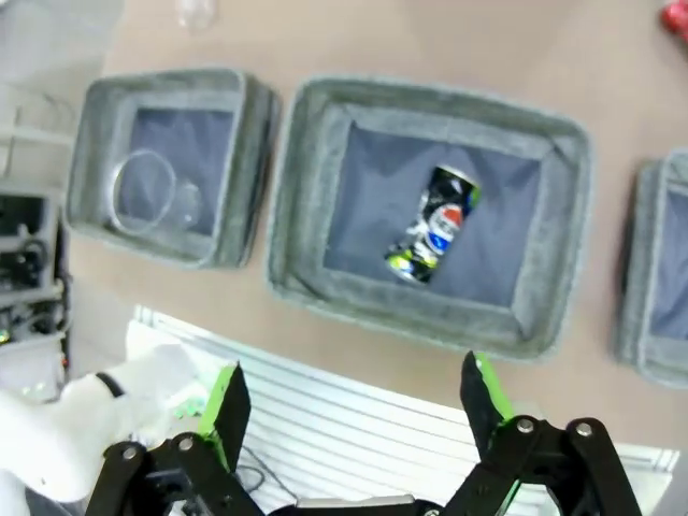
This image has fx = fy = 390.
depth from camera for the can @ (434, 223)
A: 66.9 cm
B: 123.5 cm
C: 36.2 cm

C

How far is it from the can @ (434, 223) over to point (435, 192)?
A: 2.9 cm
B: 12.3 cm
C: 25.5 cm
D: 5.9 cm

A

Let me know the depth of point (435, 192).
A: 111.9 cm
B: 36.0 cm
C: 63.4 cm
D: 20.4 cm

B

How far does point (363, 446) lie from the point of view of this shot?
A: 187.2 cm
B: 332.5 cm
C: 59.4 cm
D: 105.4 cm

C

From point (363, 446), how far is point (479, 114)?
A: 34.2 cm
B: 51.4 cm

B

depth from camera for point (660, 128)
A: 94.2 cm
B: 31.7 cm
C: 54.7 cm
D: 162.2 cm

B

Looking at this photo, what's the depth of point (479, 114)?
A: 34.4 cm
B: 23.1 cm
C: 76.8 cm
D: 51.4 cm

A

